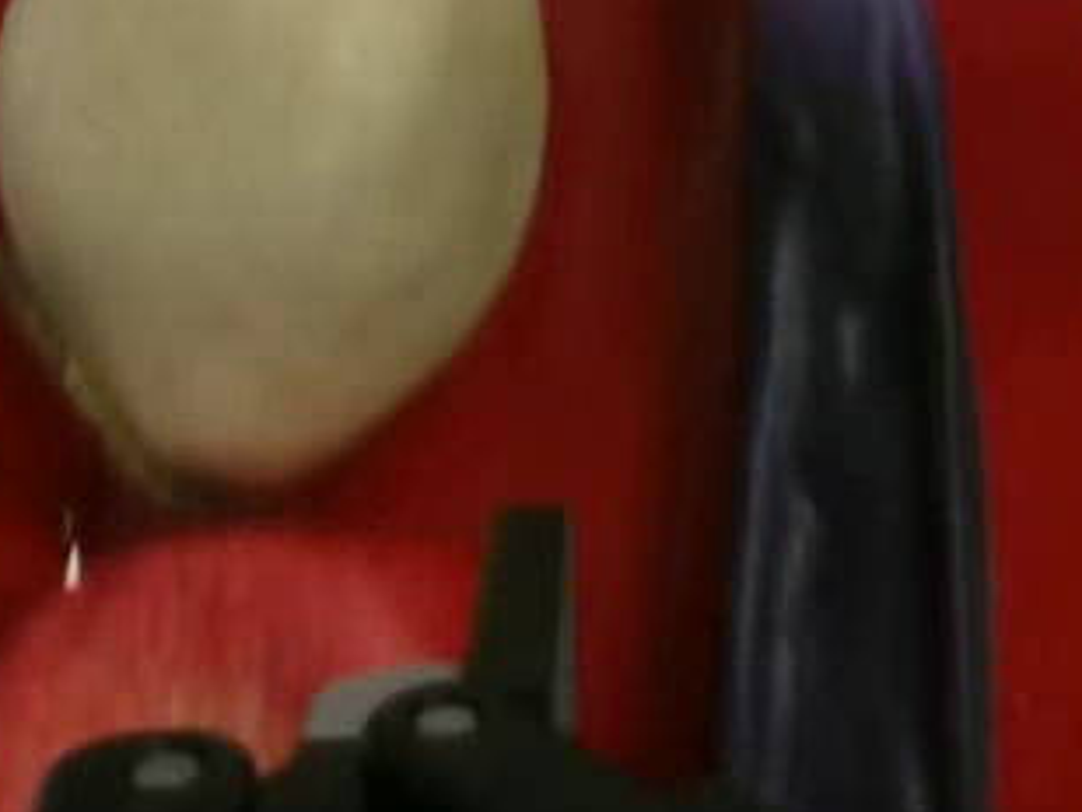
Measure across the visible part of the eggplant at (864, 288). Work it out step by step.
True size ≈ 2.8 cm
Endpoints: (751, 288), (961, 288)
Size in pixels = 961 - 751 = 210 px
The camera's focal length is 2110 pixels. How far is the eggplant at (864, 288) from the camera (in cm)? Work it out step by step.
Distance = focal length * true size / size in pixels = 2110 * 2.8 / 210 = 28.1 cm
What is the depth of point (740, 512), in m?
0.280
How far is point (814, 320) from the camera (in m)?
0.280
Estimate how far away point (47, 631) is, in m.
0.261
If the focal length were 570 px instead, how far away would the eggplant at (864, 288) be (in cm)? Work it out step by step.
Distance = focal length * true size / size in pixels = 570 * 2.8 / 210 = 7.6 cm
